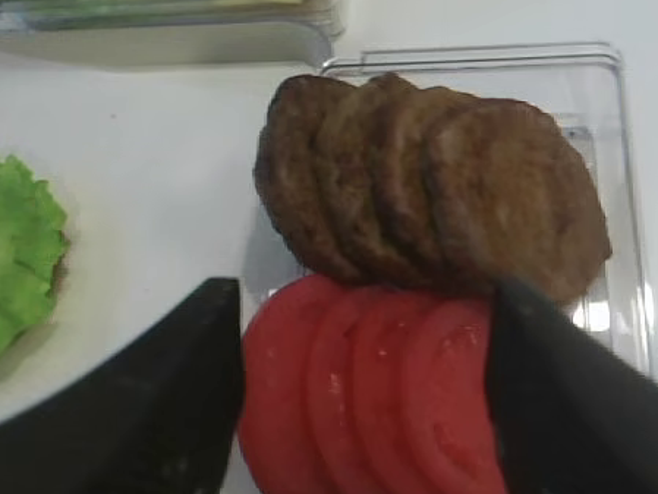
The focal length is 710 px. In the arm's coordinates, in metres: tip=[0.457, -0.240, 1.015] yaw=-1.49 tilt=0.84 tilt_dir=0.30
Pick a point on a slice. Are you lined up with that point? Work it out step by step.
Slice: at (280, 452)
Spot straight below the gripper: (463, 428)
Offset right in the picture ≈ -0.058 m
Offset up in the picture ≈ -0.009 m
Picture right, in the arm's axes = (cos(yaw), sin(yaw)) = (cos(-1.49), sin(-1.49)) = (0.081, -0.997)
Picture up, in the arm's axes = (-sin(yaw), cos(yaw)) = (0.997, 0.081)
Move = offset right * picture right + offset up * picture up = -0.058 * (0.081, -0.997) + (-0.009) * (0.997, 0.081) = (-0.014, 0.057) m
Goal = tip + move = (0.457, -0.240) + (-0.014, 0.057) = (0.443, -0.183) m
Distance to move = sqrt((-0.014)^2 + 0.057^2) = 0.059 m
Lined up (within 0.02 m)? 0.059 >= 0.02, so no
